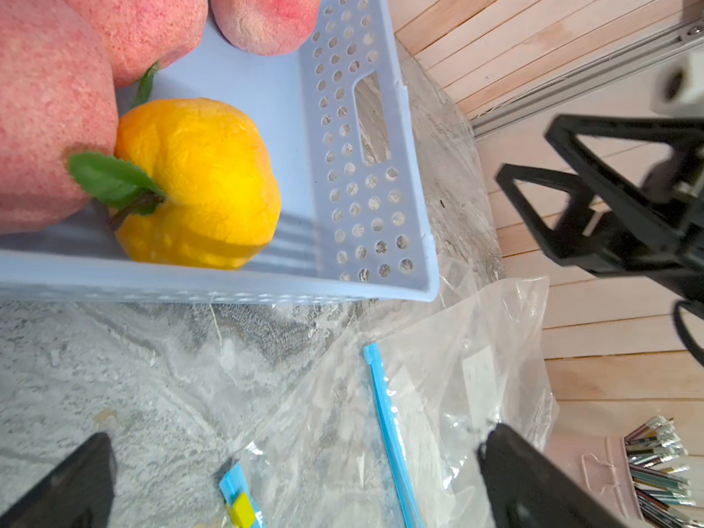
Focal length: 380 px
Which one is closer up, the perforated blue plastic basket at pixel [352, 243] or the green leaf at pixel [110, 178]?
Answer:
Closer: the green leaf
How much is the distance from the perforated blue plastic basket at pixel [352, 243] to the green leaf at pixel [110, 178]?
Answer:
Around 6.7 inches.
